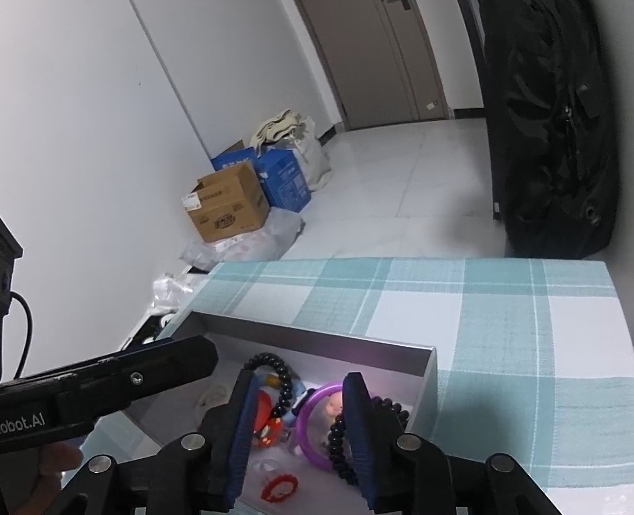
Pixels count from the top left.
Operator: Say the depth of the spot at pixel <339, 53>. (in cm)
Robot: 208.4 cm
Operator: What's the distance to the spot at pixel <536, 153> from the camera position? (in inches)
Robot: 11.7 in
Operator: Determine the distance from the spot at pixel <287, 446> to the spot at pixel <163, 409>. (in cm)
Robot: 9.2 cm
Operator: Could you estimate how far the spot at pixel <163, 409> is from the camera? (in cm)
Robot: 18.6 cm
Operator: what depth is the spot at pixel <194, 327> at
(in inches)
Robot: 9.1 in
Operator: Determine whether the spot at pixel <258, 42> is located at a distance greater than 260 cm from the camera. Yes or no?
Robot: no
